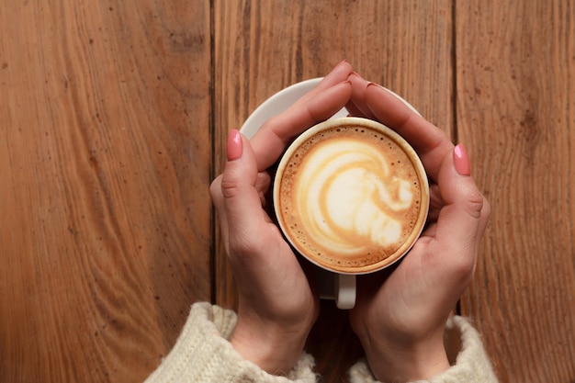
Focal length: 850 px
Distance of the cup rim from the lens?

It's 0.510 m away.

What would you say the width of the cup rim is?

0.095 m, roughly.

What's the range from the camera to the white saucer?

0.555 m.

